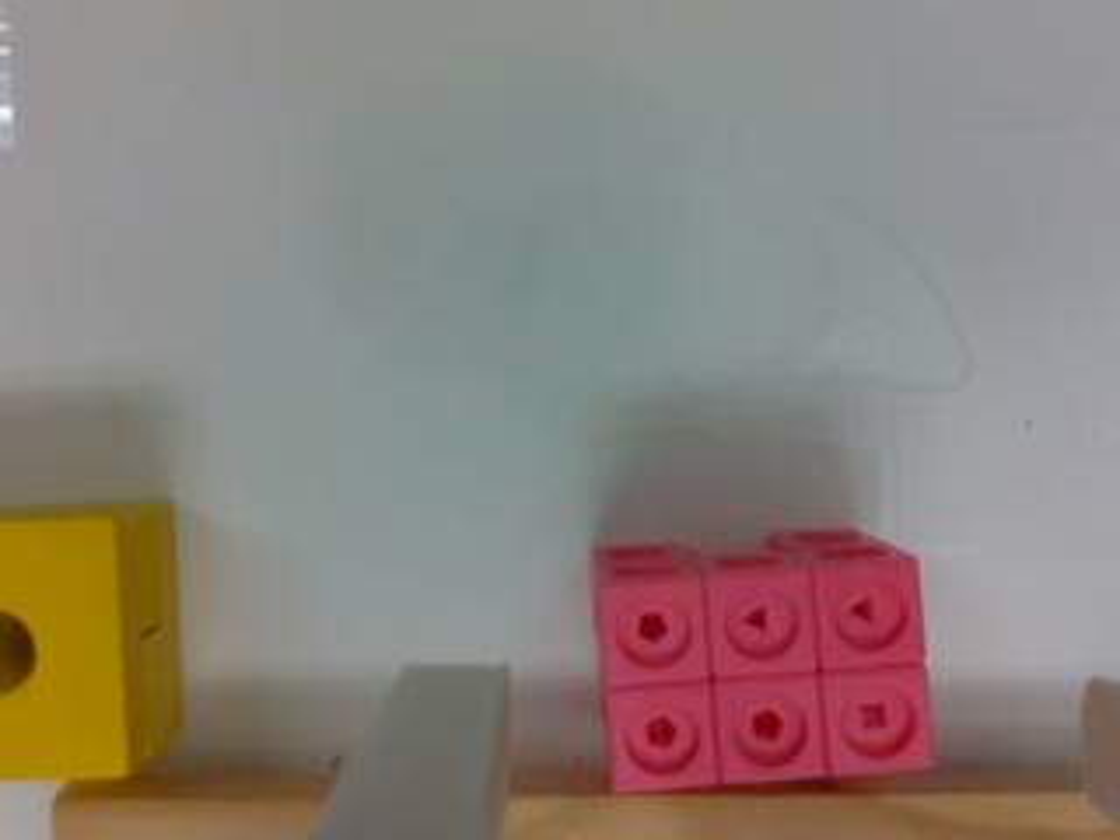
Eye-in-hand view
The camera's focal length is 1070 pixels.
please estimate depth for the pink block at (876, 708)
0.201 m
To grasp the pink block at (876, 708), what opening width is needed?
0.018 m
